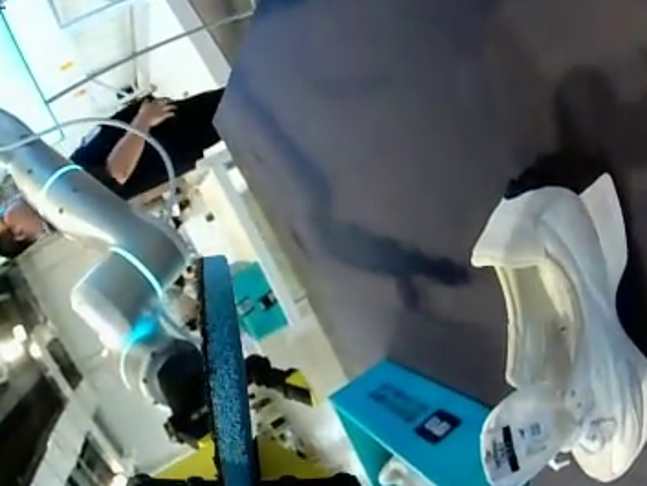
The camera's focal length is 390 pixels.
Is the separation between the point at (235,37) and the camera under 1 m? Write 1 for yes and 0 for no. 0
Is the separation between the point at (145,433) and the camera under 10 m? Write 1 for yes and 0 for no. 1
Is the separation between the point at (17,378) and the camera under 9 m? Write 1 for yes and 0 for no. 1
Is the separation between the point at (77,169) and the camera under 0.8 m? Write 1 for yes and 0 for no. 1
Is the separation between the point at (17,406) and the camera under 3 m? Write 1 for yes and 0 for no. 0
